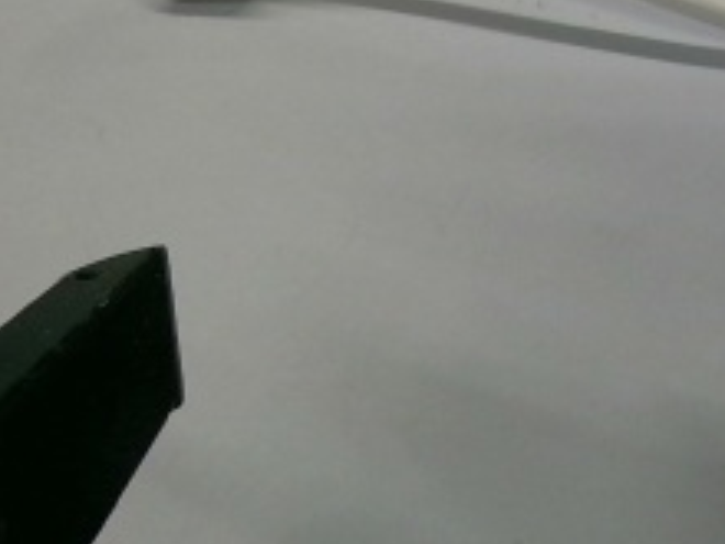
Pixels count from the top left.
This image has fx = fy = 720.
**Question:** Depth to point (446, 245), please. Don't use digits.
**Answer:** one hundred forty-six millimetres

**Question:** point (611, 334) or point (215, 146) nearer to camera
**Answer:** point (611, 334)

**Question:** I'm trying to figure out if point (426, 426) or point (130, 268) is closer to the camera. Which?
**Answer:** point (130, 268)

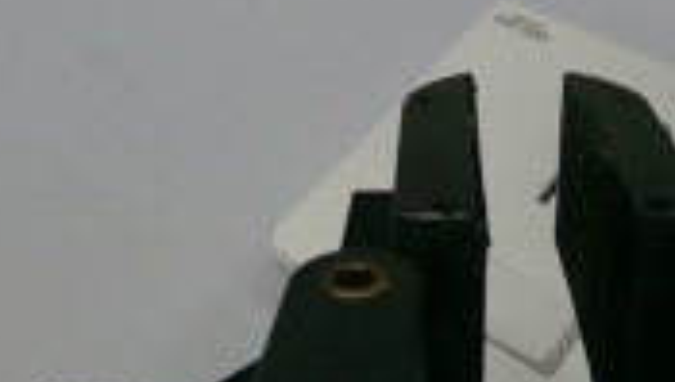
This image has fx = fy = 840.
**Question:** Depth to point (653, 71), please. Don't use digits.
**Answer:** one hundred seventy-six millimetres

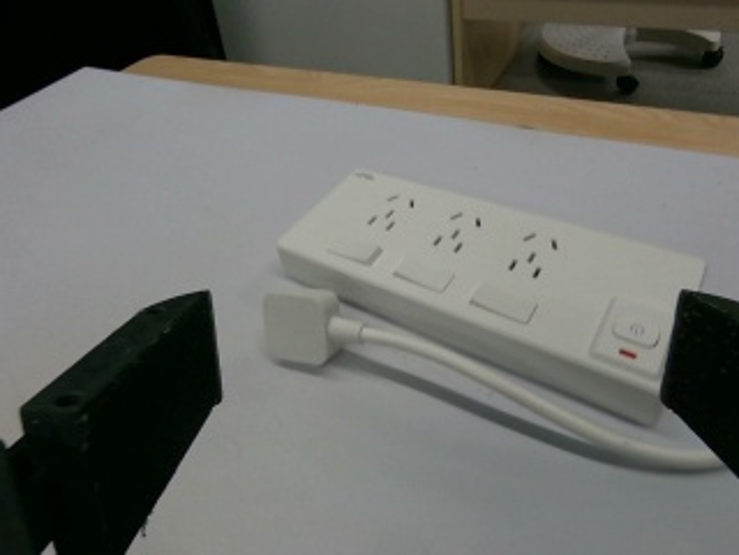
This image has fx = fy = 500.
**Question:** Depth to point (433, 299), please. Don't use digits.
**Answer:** two hundred forty-five millimetres

